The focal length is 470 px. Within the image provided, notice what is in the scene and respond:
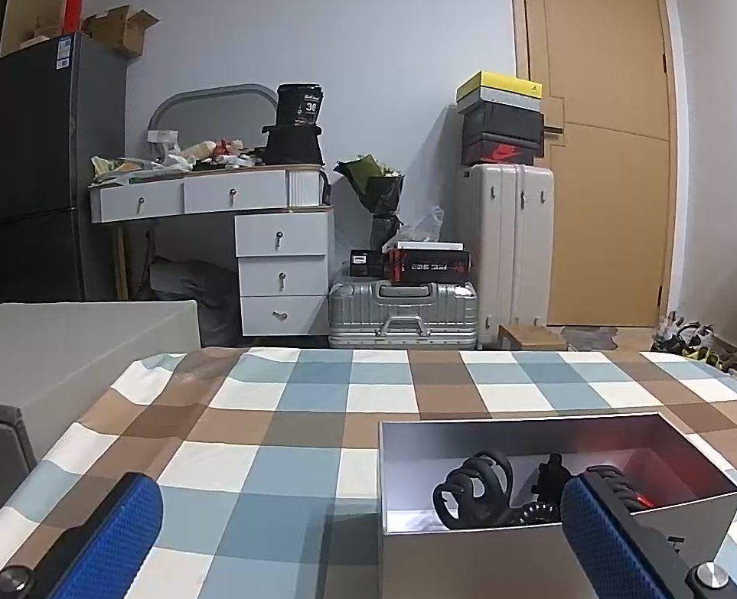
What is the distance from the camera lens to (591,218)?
2119 mm

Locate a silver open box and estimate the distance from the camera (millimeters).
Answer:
[522,581], 165 millimeters

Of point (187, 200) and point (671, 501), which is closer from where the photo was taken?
point (671, 501)

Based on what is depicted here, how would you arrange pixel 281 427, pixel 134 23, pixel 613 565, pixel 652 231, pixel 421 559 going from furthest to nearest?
pixel 652 231 → pixel 134 23 → pixel 281 427 → pixel 421 559 → pixel 613 565

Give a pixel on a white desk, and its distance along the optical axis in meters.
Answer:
(239, 206), 1.625 meters

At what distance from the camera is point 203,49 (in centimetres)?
192.5

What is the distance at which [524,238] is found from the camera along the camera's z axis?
5.325ft

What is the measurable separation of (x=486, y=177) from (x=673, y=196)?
1.283 metres

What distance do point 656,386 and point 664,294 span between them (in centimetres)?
213.8

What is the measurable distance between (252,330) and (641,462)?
1629mm

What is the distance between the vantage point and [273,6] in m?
1.885

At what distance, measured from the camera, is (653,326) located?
2228 millimetres

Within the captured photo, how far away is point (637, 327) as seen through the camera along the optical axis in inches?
87.82

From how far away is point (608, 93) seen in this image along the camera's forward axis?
6.470 feet

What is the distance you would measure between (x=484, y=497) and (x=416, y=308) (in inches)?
49.58

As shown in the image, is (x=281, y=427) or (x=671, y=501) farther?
(x=281, y=427)

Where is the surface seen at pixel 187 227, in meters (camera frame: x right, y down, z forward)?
(-0.833, -0.346, 2.063)

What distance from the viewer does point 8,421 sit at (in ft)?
0.933

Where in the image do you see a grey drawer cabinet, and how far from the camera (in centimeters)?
(1,389), 31.1 centimeters

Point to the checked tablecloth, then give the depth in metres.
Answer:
(285, 481), 0.296 metres

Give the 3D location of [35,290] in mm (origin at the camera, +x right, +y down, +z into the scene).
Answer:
(-1442, -76, 1680)
